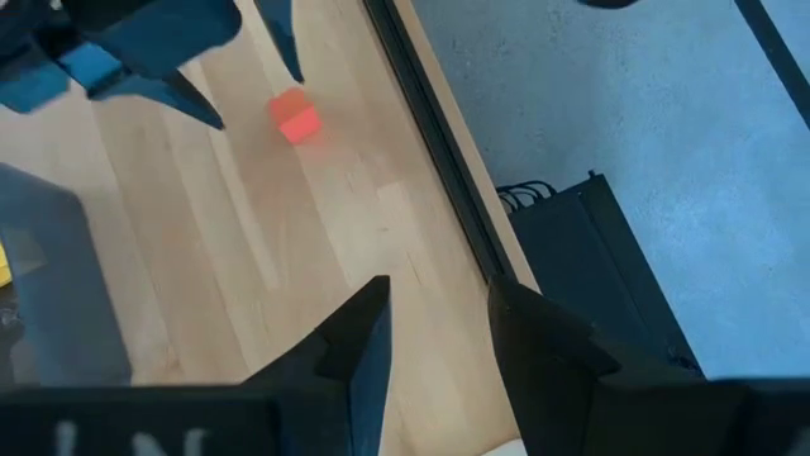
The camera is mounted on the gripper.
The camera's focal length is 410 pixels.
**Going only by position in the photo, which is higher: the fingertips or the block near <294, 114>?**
In the photo, the block near <294, 114> appears higher than the fingertips.

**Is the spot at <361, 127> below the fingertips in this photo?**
No.

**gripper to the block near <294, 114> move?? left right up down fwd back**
About 9.4 cm left, 2.7 cm up and 21.9 cm forward.

